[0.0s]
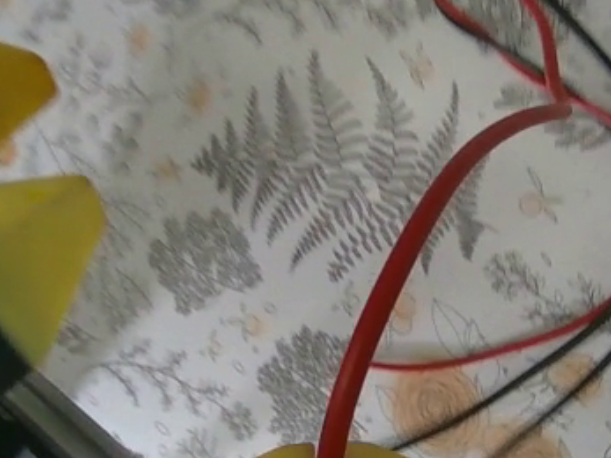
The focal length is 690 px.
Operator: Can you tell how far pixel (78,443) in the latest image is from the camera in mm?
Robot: Maybe 400 mm.
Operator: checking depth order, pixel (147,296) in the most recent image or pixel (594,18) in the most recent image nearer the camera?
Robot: I'd say pixel (594,18) in the most recent image.
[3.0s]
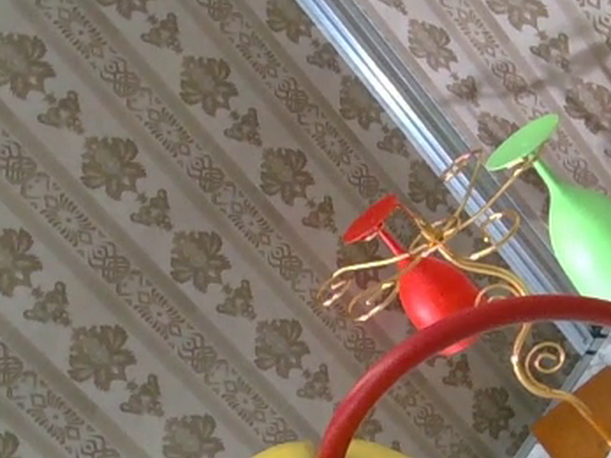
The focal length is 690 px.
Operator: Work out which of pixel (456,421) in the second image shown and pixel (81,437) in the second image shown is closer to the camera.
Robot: The closer one is pixel (81,437) in the second image shown.
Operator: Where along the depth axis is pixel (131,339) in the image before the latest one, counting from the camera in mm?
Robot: 379 mm.
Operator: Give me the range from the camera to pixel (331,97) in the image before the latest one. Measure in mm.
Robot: Estimated at 312 mm.
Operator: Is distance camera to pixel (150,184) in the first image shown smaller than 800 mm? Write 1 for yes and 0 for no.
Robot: 1
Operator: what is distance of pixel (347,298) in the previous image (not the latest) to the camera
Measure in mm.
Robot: It's 304 mm away.
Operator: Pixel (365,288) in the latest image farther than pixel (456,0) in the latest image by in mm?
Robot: 126 mm more distance.
